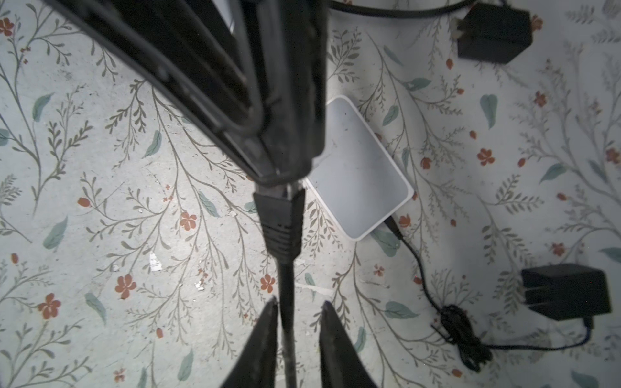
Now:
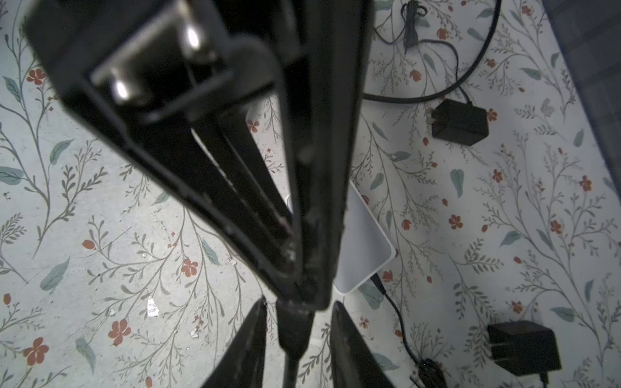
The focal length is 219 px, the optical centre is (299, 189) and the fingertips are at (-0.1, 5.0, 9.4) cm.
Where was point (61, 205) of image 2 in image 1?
[52, 163]
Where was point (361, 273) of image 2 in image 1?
[373, 216]
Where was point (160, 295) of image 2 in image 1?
[161, 250]
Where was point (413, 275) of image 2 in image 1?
[434, 219]
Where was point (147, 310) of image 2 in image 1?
[150, 265]
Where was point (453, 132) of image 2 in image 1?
[485, 46]
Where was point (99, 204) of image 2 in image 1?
[89, 160]
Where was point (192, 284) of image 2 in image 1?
[193, 238]
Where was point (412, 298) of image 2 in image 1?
[433, 244]
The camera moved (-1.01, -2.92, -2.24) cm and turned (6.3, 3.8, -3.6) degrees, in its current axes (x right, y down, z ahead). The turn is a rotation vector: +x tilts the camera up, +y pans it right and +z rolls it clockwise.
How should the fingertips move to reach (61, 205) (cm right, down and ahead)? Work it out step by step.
Match in image 1: (52, 163)
Lens distortion: small
With the camera's turn undone = (52, 163) rotated by (-6.3, -3.8, 3.6) degrees = (21, 169)
Disparity in x = 21 − 61 = -40 px
Pixels from centre = 21 − 299 = -278 px
Depth = (focal length × move right − pixels from centre × move ahead) / disparity = (219 × (-1.01) − (-278) × (-2.24)) / (-40) = (-221.19 − 622.72) / (-40) = -843.91 / (-40) = 21.1 cm
Right of the camera = (x − centre x) × depth / focal length = (61 − 299) × 21.1 / 219 = -22.9 cm
Down from the camera = (y − centre y) × depth / focal length = (205 − 189) × 21.1 / 219 = 1.5 cm
Offset = (right, down, depth) − fingertips = (-22.9, 1.5, 21.1) − (-0.1, 5.0, 9.4) = (-22.8, -3.5, 11.7) cm
Would the fingertips close on that exact spot? no
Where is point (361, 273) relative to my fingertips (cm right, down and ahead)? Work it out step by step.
Match in image 1: (373, 216)
Lens distortion: small, but non-square pixels can throw off triangulation
Estimated depth ≈ 20.5 cm
Right of the camera ≈ 5.9 cm
Down from the camera ≈ 7.4 cm
Offset = (right, down, depth) − fingertips = (5.9, 7.4, 20.5) − (-0.1, 5.0, 9.4) = (6.0, 2.4, 11.1) cm
Would the fingertips close on that exact spot? no
